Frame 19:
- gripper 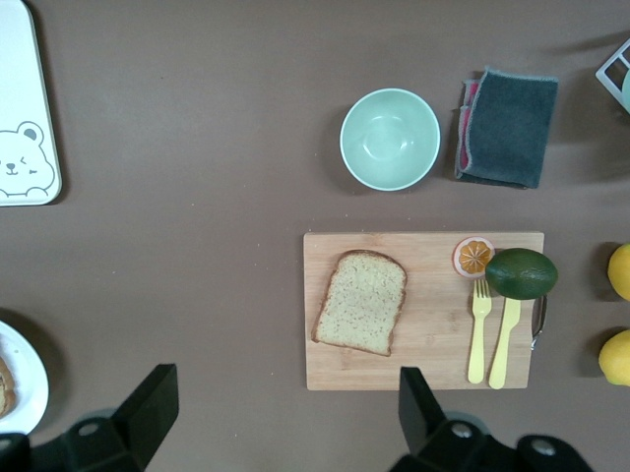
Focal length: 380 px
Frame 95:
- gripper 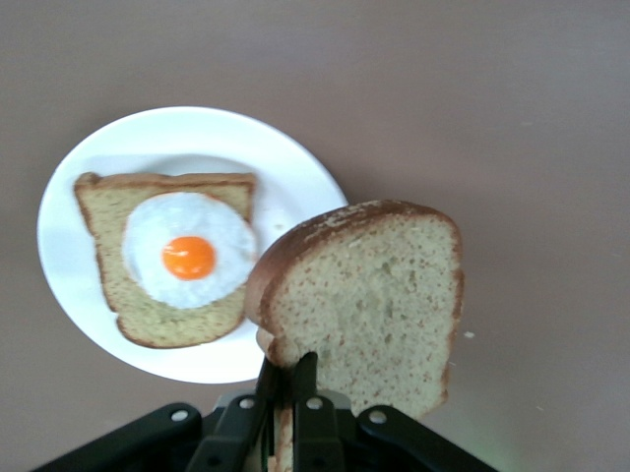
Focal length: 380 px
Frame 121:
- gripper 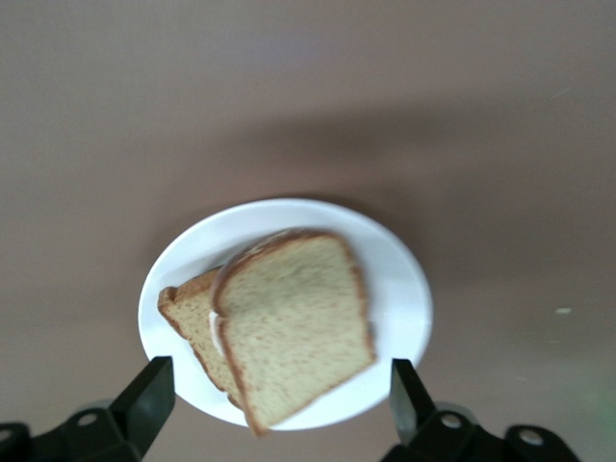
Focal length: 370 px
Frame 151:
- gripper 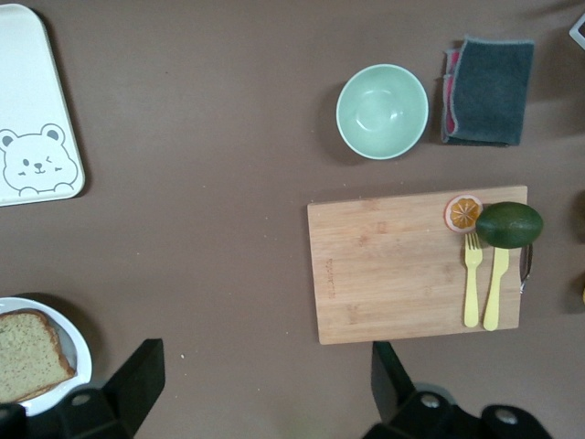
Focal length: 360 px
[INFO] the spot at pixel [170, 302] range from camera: 23.3 in
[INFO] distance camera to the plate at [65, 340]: 23.0 in
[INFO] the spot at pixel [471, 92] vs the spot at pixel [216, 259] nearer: The spot at pixel [471, 92]
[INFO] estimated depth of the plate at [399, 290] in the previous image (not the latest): 11.2 in
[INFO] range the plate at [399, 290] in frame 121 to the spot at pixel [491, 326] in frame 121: 4.9 in
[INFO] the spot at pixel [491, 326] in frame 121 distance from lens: 13.5 in
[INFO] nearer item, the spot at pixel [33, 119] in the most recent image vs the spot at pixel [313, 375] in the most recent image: The spot at pixel [33, 119] in the most recent image
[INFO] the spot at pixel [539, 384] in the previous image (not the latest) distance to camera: 15.0 in
